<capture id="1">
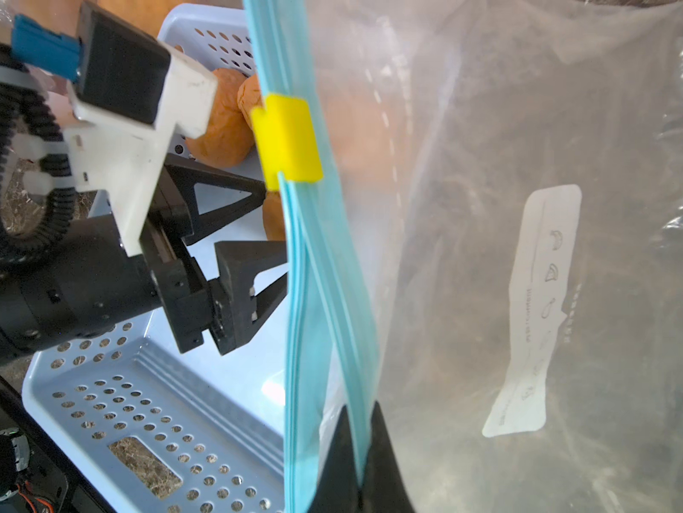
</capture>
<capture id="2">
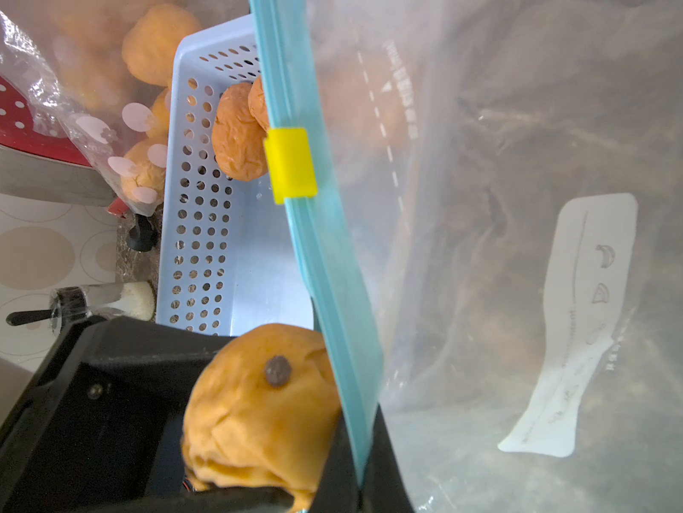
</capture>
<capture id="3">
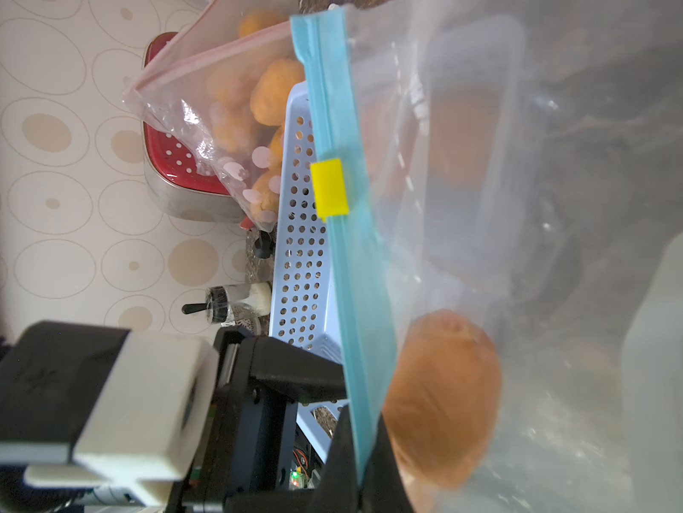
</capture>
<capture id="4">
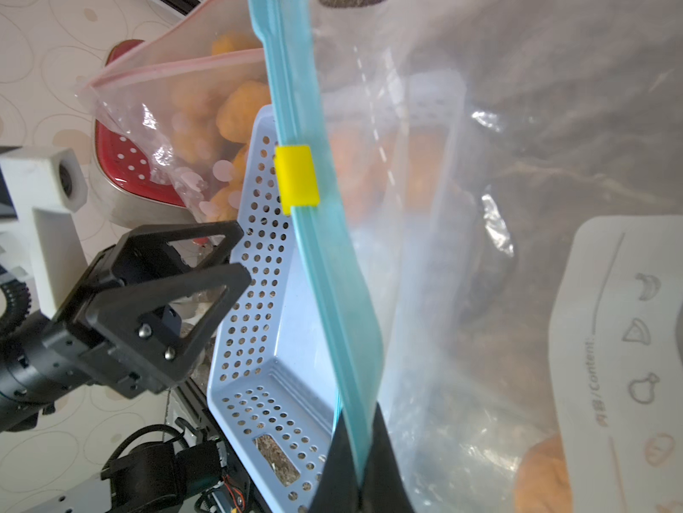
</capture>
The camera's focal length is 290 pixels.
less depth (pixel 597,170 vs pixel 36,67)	Pixel 597,170.
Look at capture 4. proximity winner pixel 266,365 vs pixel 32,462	Pixel 266,365.
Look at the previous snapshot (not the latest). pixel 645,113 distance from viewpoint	152 mm.
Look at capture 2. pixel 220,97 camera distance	306 mm.
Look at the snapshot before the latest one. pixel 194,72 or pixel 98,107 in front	Pixel 194,72.
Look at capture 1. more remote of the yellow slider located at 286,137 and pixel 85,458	Pixel 85,458.
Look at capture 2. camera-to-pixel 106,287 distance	455 mm.
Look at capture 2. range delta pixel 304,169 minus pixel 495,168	-125 mm.
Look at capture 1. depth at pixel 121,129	121 mm.
